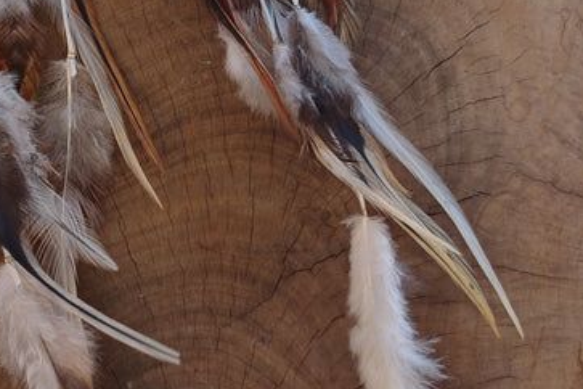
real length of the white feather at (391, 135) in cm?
11.1 cm
